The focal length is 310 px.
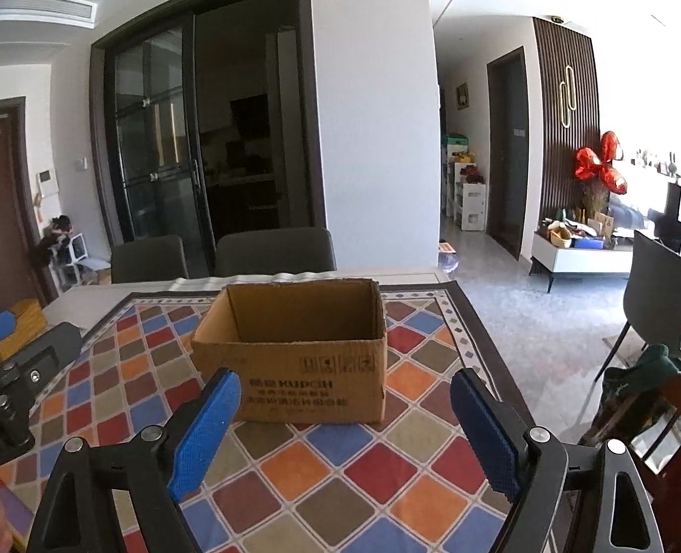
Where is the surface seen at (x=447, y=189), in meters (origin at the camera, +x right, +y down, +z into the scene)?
(1.408, -1.157, 3.783)

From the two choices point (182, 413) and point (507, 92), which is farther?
point (507, 92)

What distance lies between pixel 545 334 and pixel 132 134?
9.721 feet

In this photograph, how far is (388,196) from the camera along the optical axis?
4.929ft

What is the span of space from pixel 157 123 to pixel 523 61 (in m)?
2.922

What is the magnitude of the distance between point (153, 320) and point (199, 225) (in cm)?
119.6

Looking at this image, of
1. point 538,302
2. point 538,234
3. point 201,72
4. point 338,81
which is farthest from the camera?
point 538,234

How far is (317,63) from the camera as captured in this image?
1.221 metres

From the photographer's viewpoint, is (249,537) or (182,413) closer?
(182,413)

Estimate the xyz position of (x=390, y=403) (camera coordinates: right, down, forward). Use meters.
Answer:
(0.072, 0.184, 0.414)

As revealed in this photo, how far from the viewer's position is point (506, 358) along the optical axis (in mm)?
1473

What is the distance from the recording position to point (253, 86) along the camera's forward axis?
5.085 feet

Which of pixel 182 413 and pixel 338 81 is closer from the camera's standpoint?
pixel 182 413

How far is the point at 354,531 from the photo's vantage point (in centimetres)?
24.0

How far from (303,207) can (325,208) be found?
0.211 meters

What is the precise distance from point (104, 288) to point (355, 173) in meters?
1.238

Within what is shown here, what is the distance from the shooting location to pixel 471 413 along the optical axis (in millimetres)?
90

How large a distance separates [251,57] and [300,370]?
1868 mm

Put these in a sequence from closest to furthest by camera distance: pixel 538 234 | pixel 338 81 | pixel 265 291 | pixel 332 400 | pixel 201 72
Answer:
1. pixel 332 400
2. pixel 265 291
3. pixel 338 81
4. pixel 201 72
5. pixel 538 234

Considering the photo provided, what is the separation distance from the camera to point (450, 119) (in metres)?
4.055

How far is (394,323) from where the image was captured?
1.974 ft

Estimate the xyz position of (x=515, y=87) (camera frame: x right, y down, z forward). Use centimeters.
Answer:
(178.8, -197.1, 233.9)

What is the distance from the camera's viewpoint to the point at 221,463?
32.3 centimetres
